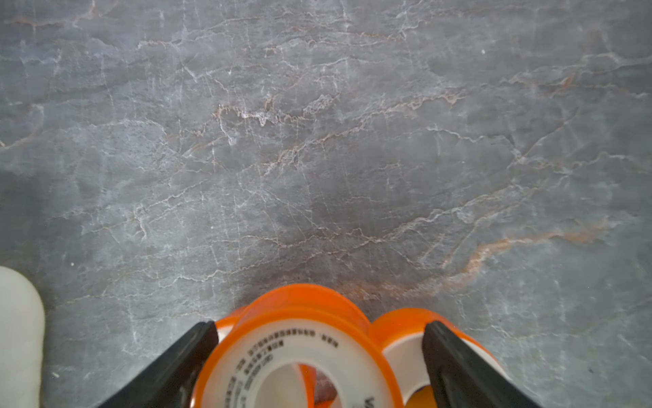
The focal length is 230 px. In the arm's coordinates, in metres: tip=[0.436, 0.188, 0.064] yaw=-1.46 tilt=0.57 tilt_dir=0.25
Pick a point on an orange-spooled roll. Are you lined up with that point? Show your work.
Orange-spooled roll: at (293, 349)
Where the gripper would land: (320, 333)
Error right in the image ≈ -0.008 m
Error up in the image ≈ 0.003 m
Image right, in the arm's axes = (cos(yaw), sin(yaw)) = (cos(-1.46), sin(-1.46)) = (0.111, -0.994)
Image up, in the arm's axes = (-sin(yaw), cos(yaw)) = (0.994, 0.111)
Move = error right * image right + error up * image up = -0.008 * (0.111, -0.994) + 0.003 * (0.994, 0.111) = (0.002, 0.008) m
Goal = tip + move = (0.436, 0.188) + (0.002, 0.008) = (0.438, 0.196) m
Distance to move = sqrt(0.002^2 + 0.008^2) = 0.008 m
Lined up (within 0.02 m)? 0.008 < 0.02, so yes
